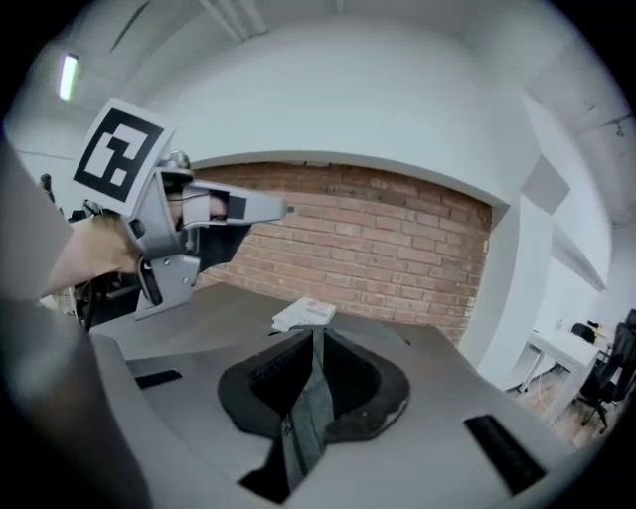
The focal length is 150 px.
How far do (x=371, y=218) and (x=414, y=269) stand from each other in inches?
12.32

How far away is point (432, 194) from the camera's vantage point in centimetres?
57.0

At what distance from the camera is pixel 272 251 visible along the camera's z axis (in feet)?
2.384

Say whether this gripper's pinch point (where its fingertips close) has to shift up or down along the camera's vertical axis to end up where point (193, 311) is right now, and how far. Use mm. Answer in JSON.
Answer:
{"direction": "down", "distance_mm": 157}

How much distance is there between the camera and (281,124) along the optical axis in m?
0.522

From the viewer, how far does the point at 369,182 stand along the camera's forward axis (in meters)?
0.618

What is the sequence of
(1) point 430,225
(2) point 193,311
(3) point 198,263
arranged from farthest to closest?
(1) point 430,225
(2) point 193,311
(3) point 198,263

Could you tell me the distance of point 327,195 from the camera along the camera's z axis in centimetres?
65.7

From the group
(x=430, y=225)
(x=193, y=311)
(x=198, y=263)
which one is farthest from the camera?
(x=430, y=225)

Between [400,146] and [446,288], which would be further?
[446,288]

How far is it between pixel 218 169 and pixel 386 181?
0.954 metres

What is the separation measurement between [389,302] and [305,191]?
657 millimetres

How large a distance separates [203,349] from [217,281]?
1.924ft

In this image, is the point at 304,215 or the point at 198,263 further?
the point at 304,215

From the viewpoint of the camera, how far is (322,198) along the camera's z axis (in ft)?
2.174

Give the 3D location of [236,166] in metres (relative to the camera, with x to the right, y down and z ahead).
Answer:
(-0.476, -0.517, 0.719)

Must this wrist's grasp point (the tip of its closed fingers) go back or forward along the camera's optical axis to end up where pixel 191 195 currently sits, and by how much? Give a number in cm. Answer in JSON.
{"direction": "back", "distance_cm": 2.1}

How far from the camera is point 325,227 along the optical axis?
0.673 m

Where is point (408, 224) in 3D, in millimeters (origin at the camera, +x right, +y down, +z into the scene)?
(405, -146, 608)

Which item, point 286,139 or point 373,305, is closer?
point 286,139

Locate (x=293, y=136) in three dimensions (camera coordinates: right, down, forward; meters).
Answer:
(-0.105, -0.498, 0.520)

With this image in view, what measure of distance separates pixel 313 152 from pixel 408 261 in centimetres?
62.3

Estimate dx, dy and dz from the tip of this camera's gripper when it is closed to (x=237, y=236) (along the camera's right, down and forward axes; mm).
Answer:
(-74, -73, 30)

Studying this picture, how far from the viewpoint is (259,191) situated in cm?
71.1

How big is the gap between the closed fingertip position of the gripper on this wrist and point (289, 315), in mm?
464

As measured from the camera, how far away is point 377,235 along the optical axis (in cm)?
63.8

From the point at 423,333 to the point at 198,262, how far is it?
2.618 ft
